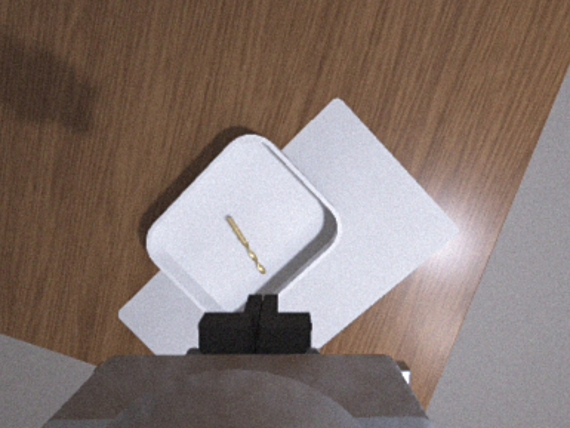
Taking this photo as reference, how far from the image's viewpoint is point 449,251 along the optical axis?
0.43 metres

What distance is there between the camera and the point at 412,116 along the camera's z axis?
409 millimetres

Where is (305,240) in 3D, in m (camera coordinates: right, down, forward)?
(0.029, 0.036, 0.441)

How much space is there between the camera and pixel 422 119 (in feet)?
1.34

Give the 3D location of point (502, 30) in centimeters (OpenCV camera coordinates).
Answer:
(25.4, -21.2, 38.5)

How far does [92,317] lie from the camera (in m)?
0.50

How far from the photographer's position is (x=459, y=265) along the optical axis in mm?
427

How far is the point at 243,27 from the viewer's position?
418mm

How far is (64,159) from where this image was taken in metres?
0.47

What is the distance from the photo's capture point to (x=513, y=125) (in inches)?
15.64

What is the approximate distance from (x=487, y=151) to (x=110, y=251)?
0.52m

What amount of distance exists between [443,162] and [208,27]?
33.8 cm
